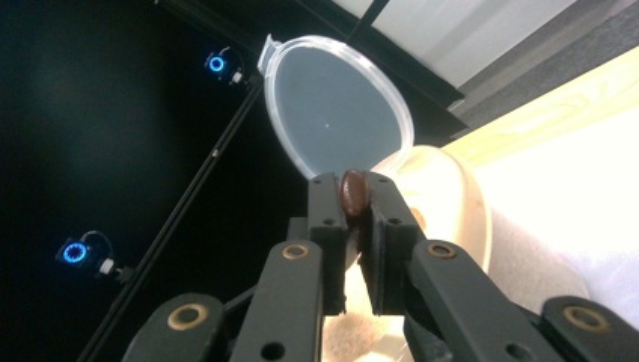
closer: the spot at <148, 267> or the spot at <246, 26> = the spot at <148, 267>
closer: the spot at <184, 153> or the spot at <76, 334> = the spot at <76, 334>
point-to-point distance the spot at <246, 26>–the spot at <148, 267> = 3 ft
